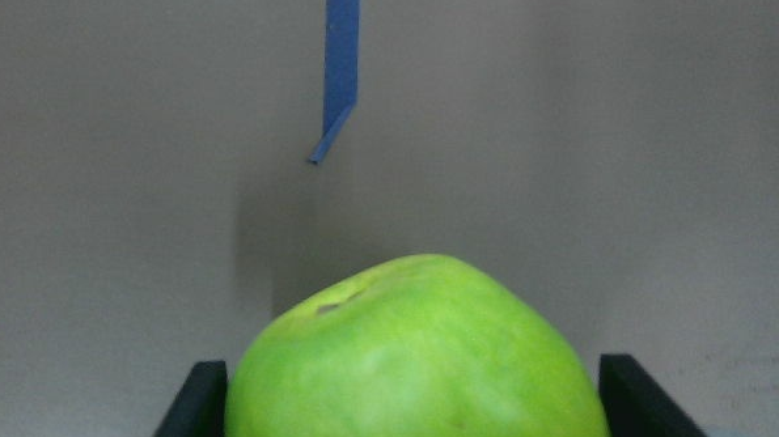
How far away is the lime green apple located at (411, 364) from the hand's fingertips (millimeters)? About 36 millimeters.
